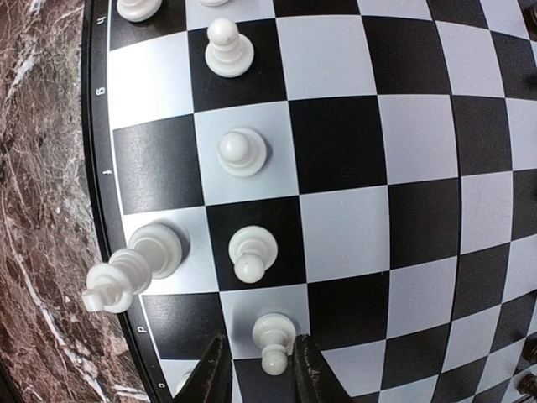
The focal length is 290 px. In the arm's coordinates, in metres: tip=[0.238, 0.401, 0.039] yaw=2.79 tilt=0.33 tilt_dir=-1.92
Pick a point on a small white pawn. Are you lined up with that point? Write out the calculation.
Small white pawn: pixel (273, 332)
Going straight down, the gripper lands at: (262, 348)
Error right in the picture ≈ 0.004 m
Error up in the picture ≈ 0.006 m
Picture right, in the arm's axes = (cos(yaw), sin(yaw)) = (cos(2.79), sin(2.79)) = (-0.939, 0.344)
Picture up, in the arm's axes = (-sin(yaw), cos(yaw)) = (-0.344, -0.939)
Move = error right * picture right + error up * picture up = 0.004 * (-0.939, 0.344) + 0.006 * (-0.344, -0.939) = (-0.006, -0.004) m
Goal = tip + move = (0.238, 0.401) + (-0.006, -0.004) = (0.232, 0.397) m
Distance to move = sqrt((-0.006)^2 + (-0.004)^2) = 0.007 m
Lined up (within 0.02 m)? 0.007 < 0.02, so yes
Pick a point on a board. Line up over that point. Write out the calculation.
Board: pixel (392, 108)
Going straight down, the gripper lands at: (262, 348)
Error right in the picture ≈ 0.046 m
Error up in the picture ≈ 0.084 m
Picture right, in the arm's axes = (cos(yaw), sin(yaw)) = (cos(2.79), sin(2.79)) = (-0.939, 0.344)
Picture up, in the arm's axes = (-sin(yaw), cos(yaw)) = (-0.344, -0.939)
Move = error right * picture right + error up * picture up = 0.046 * (-0.939, 0.344) + 0.084 * (-0.344, -0.939) = (-0.072, -0.063) m
Goal = tip + move = (0.238, 0.401) + (-0.072, -0.063) = (0.166, 0.338) m
Distance to move = sqrt((-0.072)^2 + (-0.063)^2) = 0.096 m
Lined up already (within 0.02 m)? 0.096 >= 0.02, so no
